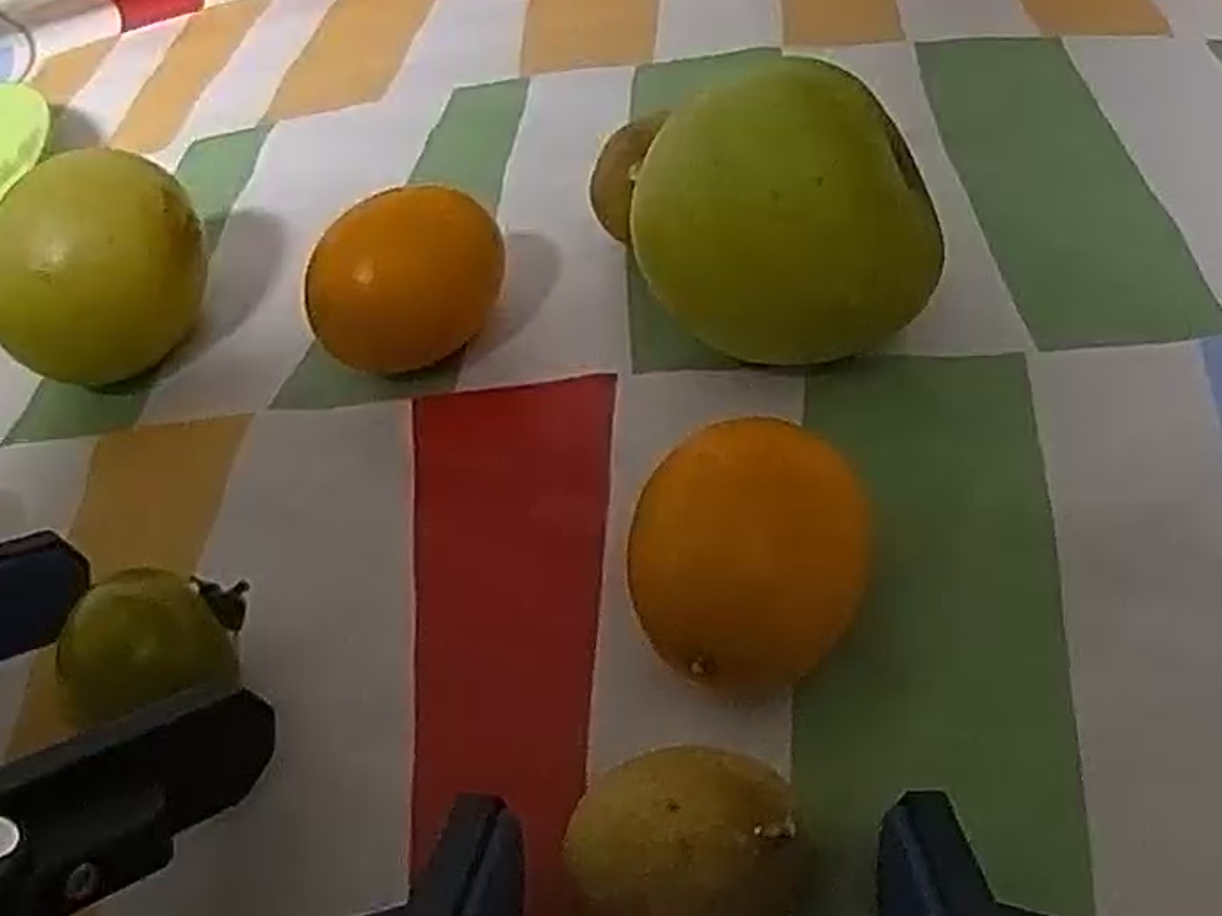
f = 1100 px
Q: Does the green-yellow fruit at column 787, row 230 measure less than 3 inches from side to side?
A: Yes
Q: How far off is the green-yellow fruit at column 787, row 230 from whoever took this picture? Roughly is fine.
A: 6 inches
